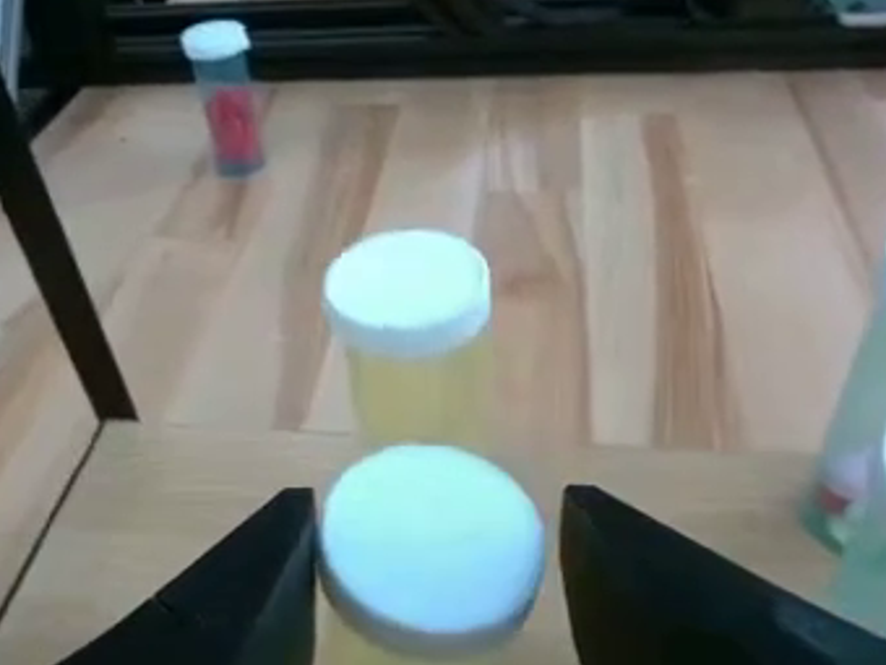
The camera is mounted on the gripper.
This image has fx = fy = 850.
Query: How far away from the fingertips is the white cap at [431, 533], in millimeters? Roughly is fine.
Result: 9 mm
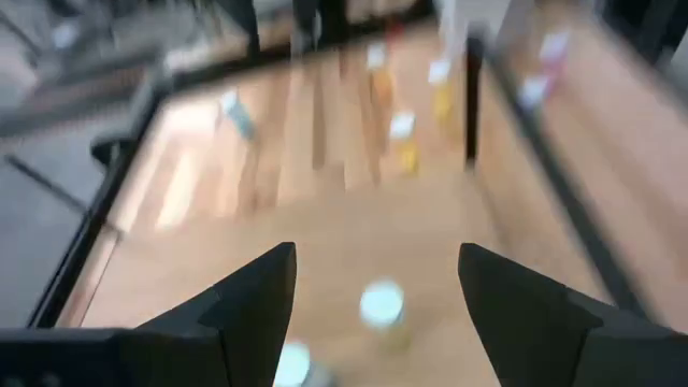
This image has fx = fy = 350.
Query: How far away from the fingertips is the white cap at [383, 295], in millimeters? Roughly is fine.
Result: 109 mm
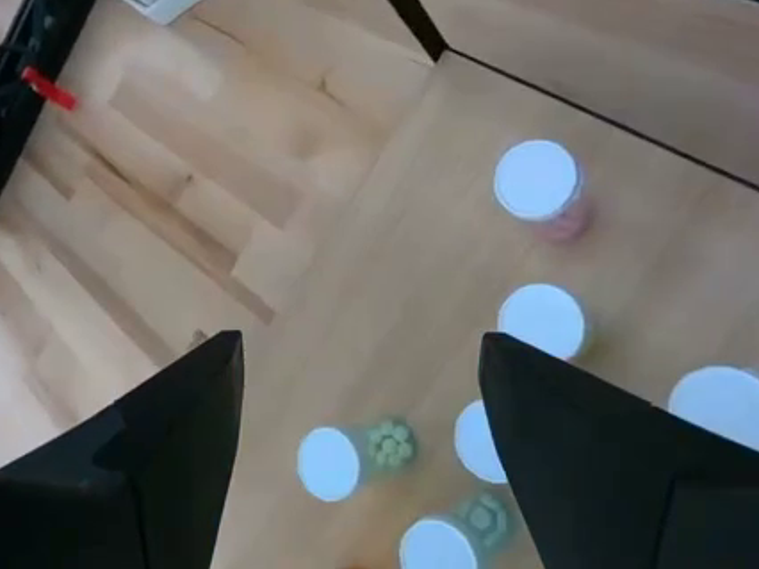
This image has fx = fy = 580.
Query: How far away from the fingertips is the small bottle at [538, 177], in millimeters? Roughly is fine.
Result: 112 mm
